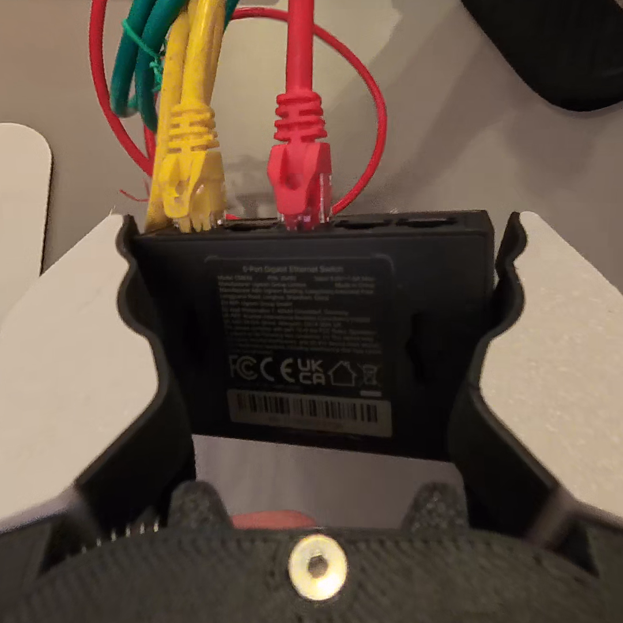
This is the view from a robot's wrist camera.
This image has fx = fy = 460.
Measured from the camera, the spot at pixel (279, 68) is 33.0 cm away.
The depth at the spot at pixel (511, 45) is 35.0 cm.
A string stretched from the spot at pixel (381, 232) to the spot at pixel (125, 176) would measure 25.1 cm.
Along the camera's viewing axis, the spot at pixel (325, 484) is 25.9 cm out.
The picture puts the spot at pixel (314, 408) at a depth of 11.4 cm.
The estimated depth of the spot at pixel (125, 176) from the camera is 29.2 cm.
Along the camera's viewing axis, the spot at pixel (144, 8) is 12.4 cm out.
From where the picture was taken, the spot at pixel (381, 232) is about 9.3 cm away.
